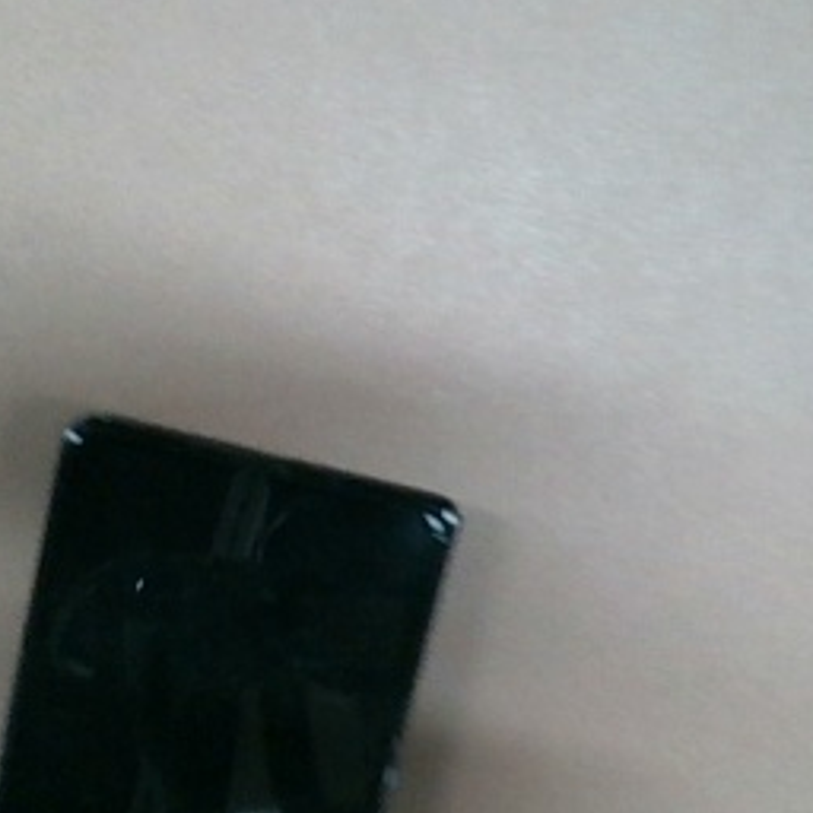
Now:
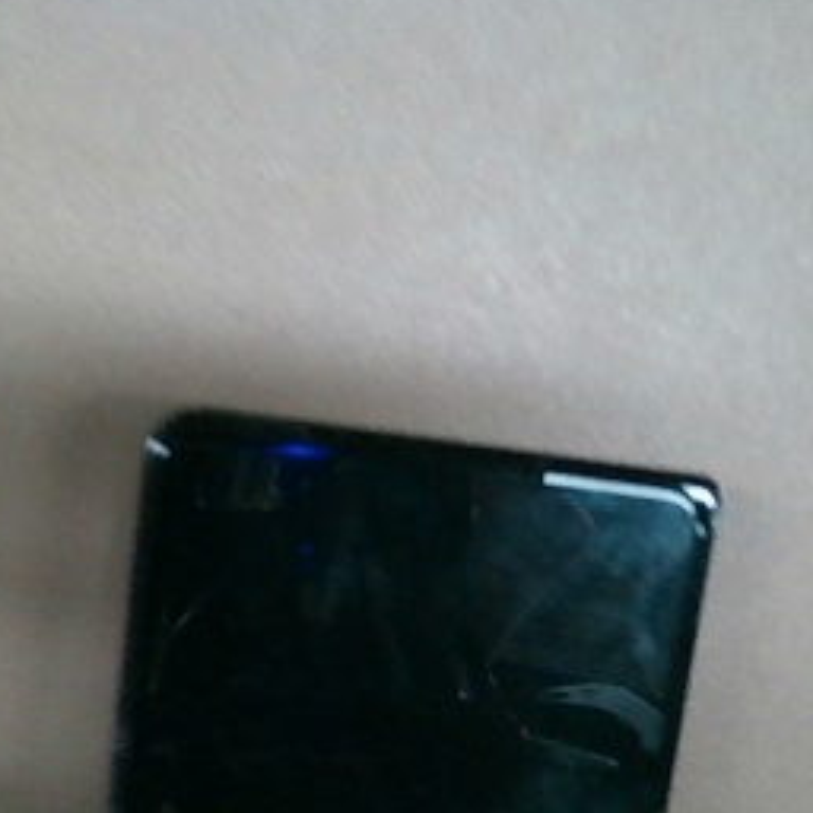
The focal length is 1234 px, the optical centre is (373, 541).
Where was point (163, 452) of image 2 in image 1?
[77, 440]
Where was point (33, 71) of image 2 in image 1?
[14, 164]
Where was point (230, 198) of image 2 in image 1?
[143, 266]
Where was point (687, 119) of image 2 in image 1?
[473, 241]
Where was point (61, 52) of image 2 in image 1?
[35, 152]
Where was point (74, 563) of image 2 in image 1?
[12, 510]
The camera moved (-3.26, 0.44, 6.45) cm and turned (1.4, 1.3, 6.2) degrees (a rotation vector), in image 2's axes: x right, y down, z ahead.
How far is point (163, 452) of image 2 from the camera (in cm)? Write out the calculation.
In image 1: (77, 440)
Lens distortion: small
Corrected for the turn = (77, 440) rotated by (-1.4, -1.3, -6.2) degrees = (40, 504)
Parallax in x = 40 − 163 = -123 px
Pixels from centre = 40 − 373 = -333 px
Depth = (focal length × move right − pixels from centre × move ahead) ÷ parallax = (1234 × (-3.26) − (-333) × 6.45) ÷ (-123) = (-4022.84 − (-2147.85)) ÷ (-123) = -1874.99 ÷ (-123) = 15.2 cm
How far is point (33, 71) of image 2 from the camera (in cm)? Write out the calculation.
In image 1: (14, 164)
Lens distortion: small
Corrected for the turn = (14, 164) rotated by (-1.4, -1.3, -6.2) degrees = (-51, 236)
Parallax in y = 236 − 71 = 165 px
Pixels from centre = 236 − 541 = -305 px
Depth = (focal length × move down − pixels from centre × move ahead) ÷ parallax = (1234 × 0.44 − (-305) × 6.45) ÷ 165 = (542.96 − (-1967.25)) ÷ 165 = 2510.21 ÷ 165 = 15.2 cm
